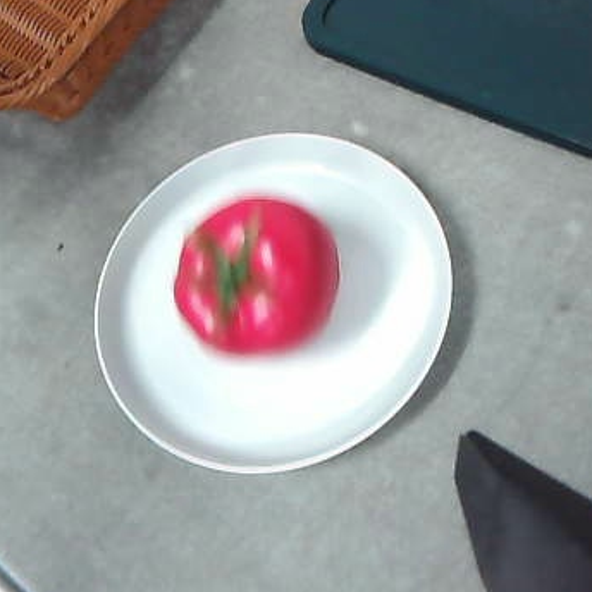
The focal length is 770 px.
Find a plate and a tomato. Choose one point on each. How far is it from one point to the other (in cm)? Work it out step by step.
Plate: pixel (376, 363), depth ≈ 37.2 cm
Tomato: pixel (255, 277), depth ≈ 34.6 cm
Difference across the image ≈ 7.2 cm
Depth difference = 37.2 − 34.6 = 2.6 cm
Straight-line distance = √(difference across the image² + depth difference²) = √(7.2² + 2.6²) = 7.7 cm
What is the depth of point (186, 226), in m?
0.44
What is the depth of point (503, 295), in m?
0.37
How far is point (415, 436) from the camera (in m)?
0.36
